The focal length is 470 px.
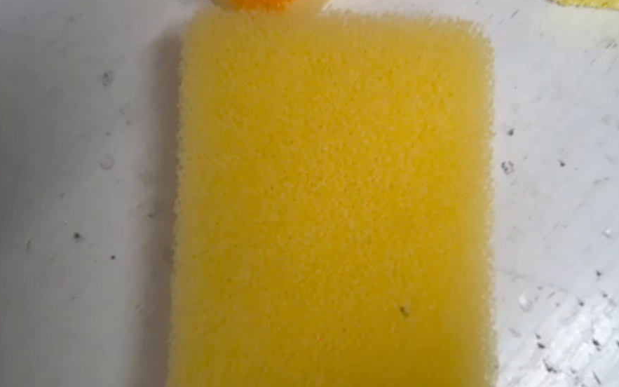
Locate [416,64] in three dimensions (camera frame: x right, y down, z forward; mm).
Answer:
(25, -28, 112)

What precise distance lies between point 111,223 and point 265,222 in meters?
0.048

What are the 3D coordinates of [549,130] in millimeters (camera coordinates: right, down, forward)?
(68, -16, 133)

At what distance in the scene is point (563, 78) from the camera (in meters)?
0.135

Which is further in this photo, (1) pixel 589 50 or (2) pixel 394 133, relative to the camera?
(1) pixel 589 50

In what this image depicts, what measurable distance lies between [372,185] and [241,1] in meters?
0.054

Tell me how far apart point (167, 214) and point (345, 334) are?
0.058m

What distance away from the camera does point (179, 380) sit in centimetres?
10.1

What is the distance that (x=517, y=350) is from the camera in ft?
0.407

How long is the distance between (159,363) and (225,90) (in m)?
0.068

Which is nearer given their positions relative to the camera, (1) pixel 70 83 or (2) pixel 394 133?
(2) pixel 394 133

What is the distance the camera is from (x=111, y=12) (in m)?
0.137

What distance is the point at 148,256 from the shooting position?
0.127m

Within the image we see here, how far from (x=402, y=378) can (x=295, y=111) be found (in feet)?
0.201

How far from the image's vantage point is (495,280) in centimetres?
12.7

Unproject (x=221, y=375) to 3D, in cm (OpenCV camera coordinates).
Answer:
(-1.9, 3.7, 10.0)

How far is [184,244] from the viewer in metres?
0.106

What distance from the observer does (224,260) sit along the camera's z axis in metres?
0.105

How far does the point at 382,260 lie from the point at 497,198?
0.045 m

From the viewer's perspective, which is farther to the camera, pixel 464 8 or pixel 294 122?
pixel 464 8

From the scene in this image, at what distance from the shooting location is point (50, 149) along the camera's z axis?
13.1 centimetres
